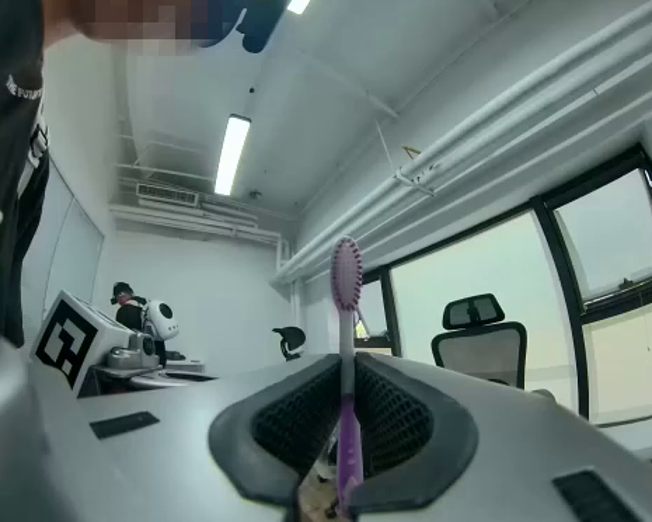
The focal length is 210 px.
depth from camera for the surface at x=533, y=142 87.2 centimetres
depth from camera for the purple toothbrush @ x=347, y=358 10.9 centimetres
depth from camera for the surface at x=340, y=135 237.7 centimetres
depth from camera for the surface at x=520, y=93 59.0 centimetres
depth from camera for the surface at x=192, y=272 318.3 centimetres
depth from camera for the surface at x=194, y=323 296.4 centimetres
